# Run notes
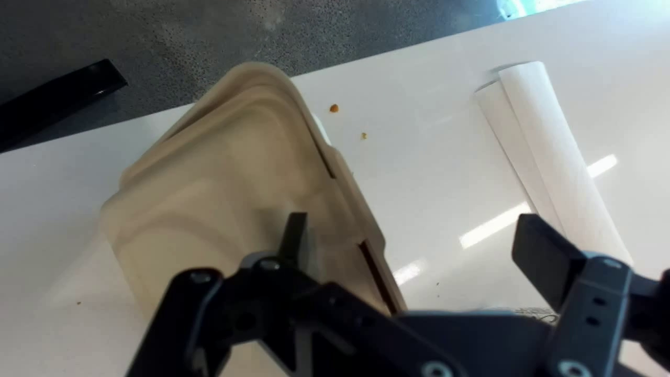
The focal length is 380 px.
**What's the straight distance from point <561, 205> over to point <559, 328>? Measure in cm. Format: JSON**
{"answer_cm": 34.9}

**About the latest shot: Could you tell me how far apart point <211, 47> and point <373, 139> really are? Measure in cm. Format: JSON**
{"answer_cm": 101.6}

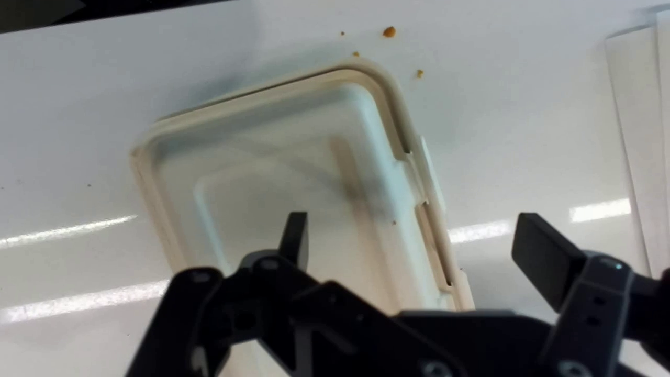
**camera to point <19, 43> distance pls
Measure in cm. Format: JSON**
{"answer_cm": 24.5}

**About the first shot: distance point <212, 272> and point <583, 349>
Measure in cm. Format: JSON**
{"answer_cm": 9.1}

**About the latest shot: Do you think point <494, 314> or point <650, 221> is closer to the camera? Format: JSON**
{"answer": "point <494, 314>"}

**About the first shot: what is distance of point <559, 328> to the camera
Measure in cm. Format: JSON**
{"answer_cm": 8.1}

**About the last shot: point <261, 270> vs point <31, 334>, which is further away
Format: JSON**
{"answer": "point <31, 334>"}

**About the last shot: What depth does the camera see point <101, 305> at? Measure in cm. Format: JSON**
{"answer_cm": 26.7}

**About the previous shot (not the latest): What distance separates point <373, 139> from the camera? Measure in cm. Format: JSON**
{"answer_cm": 33.3}

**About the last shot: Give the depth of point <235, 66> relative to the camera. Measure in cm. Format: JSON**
{"answer_cm": 25.5}

